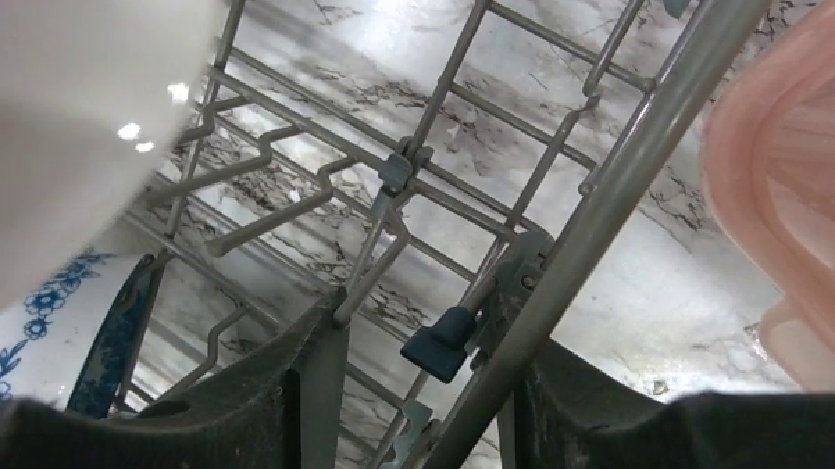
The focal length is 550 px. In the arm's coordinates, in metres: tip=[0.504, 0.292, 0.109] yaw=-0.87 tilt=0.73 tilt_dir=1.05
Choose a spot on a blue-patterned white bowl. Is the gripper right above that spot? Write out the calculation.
Blue-patterned white bowl: at (70, 333)
Going straight down, the gripper lands at: (427, 304)
Offset right in the image ≈ -0.130 m
Offset up in the image ≈ -0.020 m
Image right, in the arm's axes = (cos(yaw), sin(yaw)) = (cos(-0.87), sin(-0.87)) = (0.645, -0.764)
Image up, in the arm's axes = (-sin(yaw), cos(yaw)) = (0.764, 0.645)
Move = offset right * image right + offset up * image up = -0.130 * (0.645, -0.764) + (-0.020) * (0.764, 0.645) = (-0.099, 0.086) m
Target = tip + move = (0.504, 0.292) + (-0.099, 0.086) = (0.405, 0.378) m
Distance to move = sqrt((-0.099)^2 + 0.086^2) = 0.131 m
Lined up (within 0.02 m)? 0.131 >= 0.02, so no
